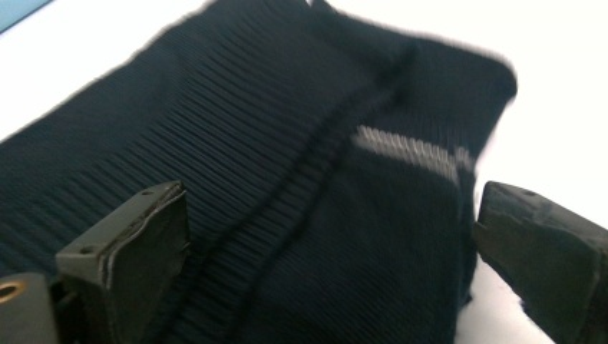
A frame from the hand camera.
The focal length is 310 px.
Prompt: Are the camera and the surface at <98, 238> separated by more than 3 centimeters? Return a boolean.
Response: true

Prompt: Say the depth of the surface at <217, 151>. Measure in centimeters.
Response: 12.3

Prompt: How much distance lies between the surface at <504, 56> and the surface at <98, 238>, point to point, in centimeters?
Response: 22.3

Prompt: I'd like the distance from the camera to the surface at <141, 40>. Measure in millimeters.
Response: 232

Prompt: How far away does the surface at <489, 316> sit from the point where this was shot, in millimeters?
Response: 97

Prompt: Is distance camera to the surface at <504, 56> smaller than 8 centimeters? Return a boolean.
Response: false

